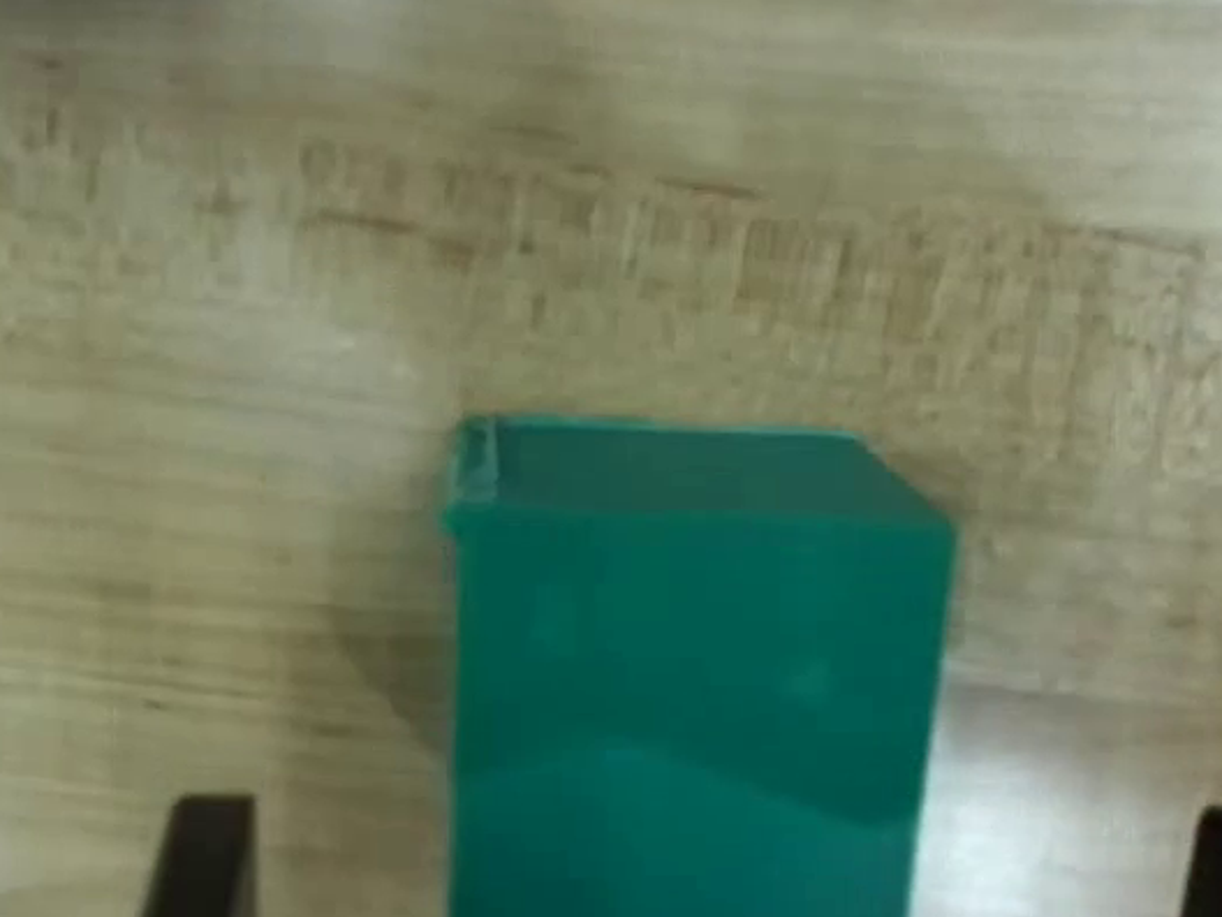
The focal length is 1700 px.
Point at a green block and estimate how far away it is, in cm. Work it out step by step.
Pixel: (702, 568)
Edges: (458, 678), (936, 702)
Apparent size = sqrt((936 - 458)**2 + (702 - 678)**2) = 479 px
Actual size ~ 4.2 cm
Depth = focal length * actual size / apparent size = 1700 * 4.2 / 479 = 14.9 cm
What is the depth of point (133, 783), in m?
0.21
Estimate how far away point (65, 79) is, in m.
0.19
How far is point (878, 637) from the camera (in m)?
0.15
